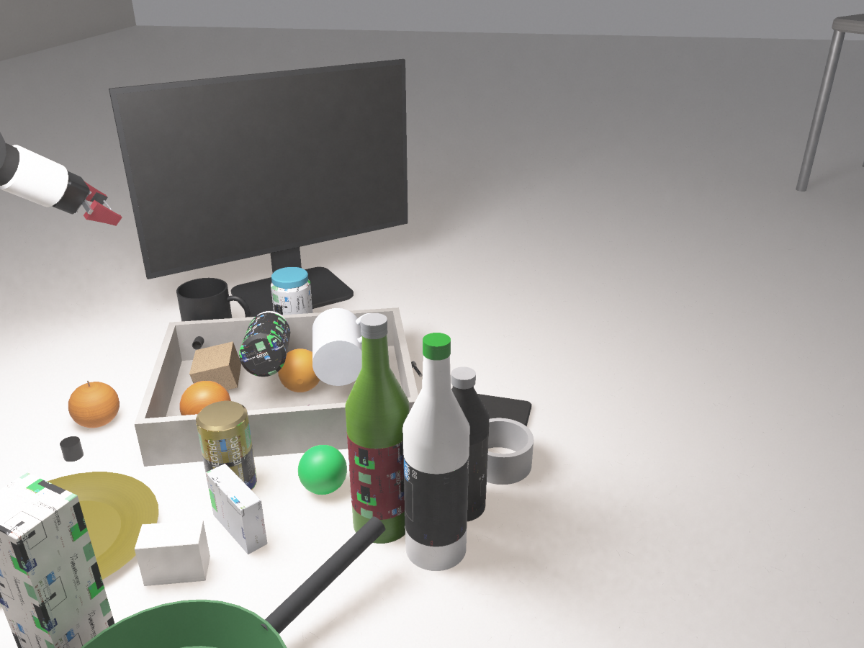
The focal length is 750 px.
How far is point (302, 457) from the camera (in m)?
1.01
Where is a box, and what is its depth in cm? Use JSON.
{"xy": [217, 365], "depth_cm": 121.8}
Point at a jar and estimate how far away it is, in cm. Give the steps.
Location: (265, 344)
Edges: (244, 338), (286, 349)
Apparent size = sqrt((286 - 244)**2 + (349 - 338)**2) = 43 px
True size ~ 6.6 cm
Depth = focal length * true size / apparent size = 750 * 6.6 / 43 = 115.1 cm
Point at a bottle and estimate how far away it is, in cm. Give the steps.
Location: (376, 435)
Edges: (346, 428), (402, 428)
Apparent size = 402 - 346 = 56 px
True size ~ 6.6 cm
Depth = focal length * true size / apparent size = 750 * 6.6 / 56 = 88.4 cm
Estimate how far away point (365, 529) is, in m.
0.87
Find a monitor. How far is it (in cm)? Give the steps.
Location: (264, 168)
Edges: (128, 187), (406, 159)
Apparent size = sqrt((406 - 128)**2 + (187 - 159)**2) = 279 px
True size ~ 55.0 cm
Depth = focal length * true size / apparent size = 750 * 55.0 / 279 = 147.8 cm
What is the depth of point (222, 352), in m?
1.25
